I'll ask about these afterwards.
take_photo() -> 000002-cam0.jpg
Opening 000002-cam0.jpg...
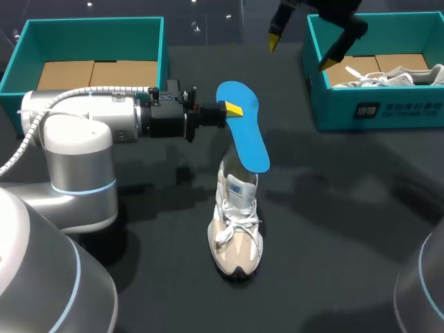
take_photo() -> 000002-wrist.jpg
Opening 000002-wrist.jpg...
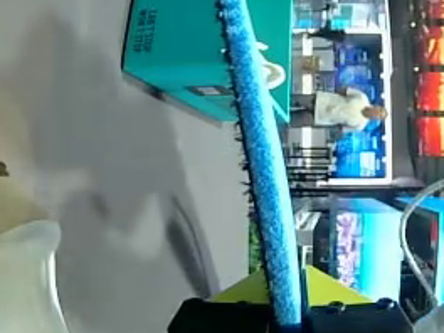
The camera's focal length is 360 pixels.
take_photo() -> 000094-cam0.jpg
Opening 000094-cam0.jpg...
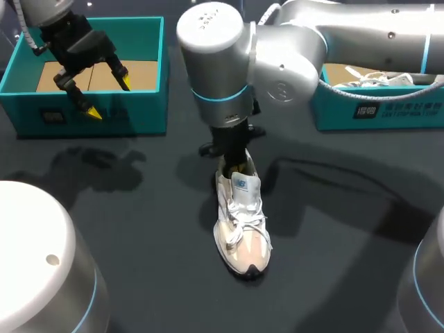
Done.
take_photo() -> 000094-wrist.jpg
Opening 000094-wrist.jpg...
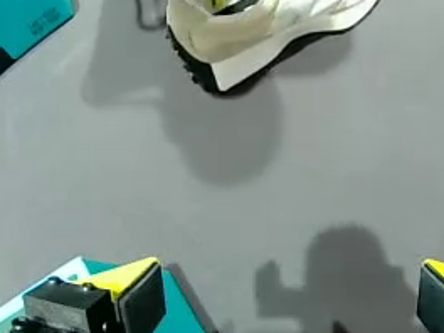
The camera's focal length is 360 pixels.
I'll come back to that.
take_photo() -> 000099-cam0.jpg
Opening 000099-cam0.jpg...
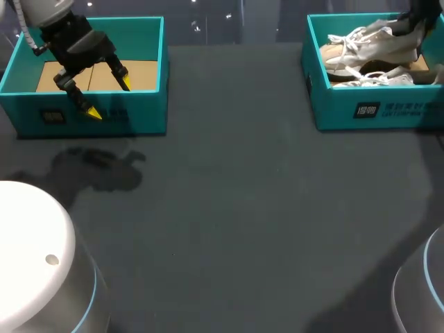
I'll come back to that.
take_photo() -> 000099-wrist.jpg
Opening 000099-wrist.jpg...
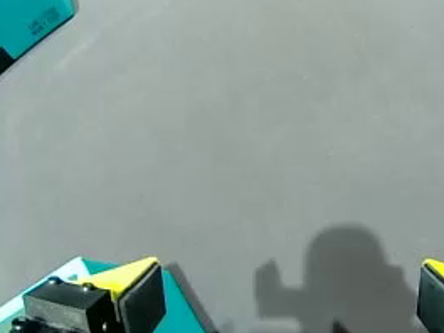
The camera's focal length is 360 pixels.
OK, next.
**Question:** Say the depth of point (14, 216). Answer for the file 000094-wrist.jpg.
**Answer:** Looking through the camera, point (14, 216) is about 396mm away.

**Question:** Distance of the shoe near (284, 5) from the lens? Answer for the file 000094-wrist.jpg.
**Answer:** In camera coordinates, the shoe near (284, 5) has a depth of 307mm.

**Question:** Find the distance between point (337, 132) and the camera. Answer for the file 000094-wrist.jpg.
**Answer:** The distance from the camera to point (337, 132) is 330mm.

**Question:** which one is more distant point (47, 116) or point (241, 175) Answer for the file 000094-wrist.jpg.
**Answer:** From the camera's viewpoint, the farther of point (47, 116) and point (241, 175) is point (47, 116).

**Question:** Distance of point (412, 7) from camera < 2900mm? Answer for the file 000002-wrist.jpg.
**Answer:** no

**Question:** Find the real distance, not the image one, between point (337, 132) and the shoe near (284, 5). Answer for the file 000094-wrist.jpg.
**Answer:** A straight line from point (337, 132) to the shoe near (284, 5) would be 132mm long.

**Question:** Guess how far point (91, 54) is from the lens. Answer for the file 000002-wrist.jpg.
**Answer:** The z-distance from the camera to point (91, 54) is 332mm.

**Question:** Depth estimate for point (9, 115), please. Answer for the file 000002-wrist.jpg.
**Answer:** The depth at point (9, 115) is 239mm.

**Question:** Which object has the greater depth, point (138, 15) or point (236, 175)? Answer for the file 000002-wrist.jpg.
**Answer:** Comparing point (236, 175) and point (138, 15), the more distant object is point (236, 175).

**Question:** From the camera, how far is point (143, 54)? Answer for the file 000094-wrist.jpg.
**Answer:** Point (143, 54) lies at roughly 419mm from the camera.

